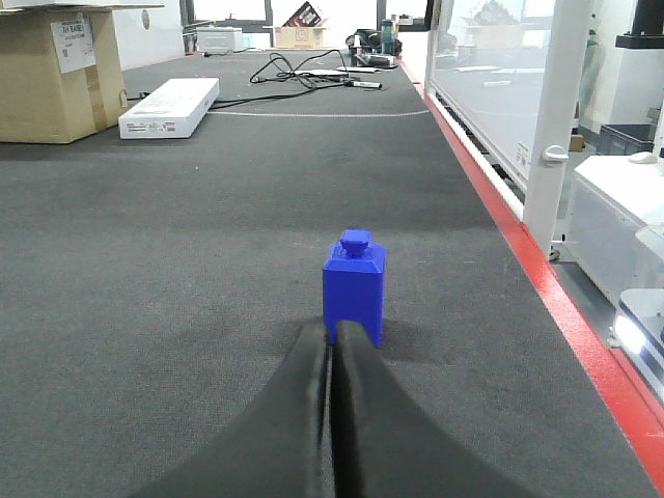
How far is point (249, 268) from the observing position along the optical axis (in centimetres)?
54.0

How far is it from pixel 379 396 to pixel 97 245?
57.8 centimetres

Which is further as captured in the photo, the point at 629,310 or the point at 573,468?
the point at 629,310

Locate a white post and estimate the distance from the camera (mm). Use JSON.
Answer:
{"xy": [559, 114], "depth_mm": 582}

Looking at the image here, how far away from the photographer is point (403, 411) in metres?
0.082

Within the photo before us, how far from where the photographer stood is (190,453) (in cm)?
32.3

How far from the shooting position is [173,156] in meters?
0.952

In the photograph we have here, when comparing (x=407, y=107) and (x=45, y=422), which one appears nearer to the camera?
(x=45, y=422)

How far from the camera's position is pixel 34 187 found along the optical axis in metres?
0.785

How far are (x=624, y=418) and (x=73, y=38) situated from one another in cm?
109.3

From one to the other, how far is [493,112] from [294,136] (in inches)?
16.29

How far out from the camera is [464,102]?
1.146m

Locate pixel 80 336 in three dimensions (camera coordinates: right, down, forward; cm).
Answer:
(-20.8, 8.6, 42.9)

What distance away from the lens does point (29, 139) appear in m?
1.027

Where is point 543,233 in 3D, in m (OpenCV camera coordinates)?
(0.264, 0.001, 0.643)

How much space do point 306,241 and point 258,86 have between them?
1286 mm

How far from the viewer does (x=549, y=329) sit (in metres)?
0.432

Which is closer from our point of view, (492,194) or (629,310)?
(492,194)
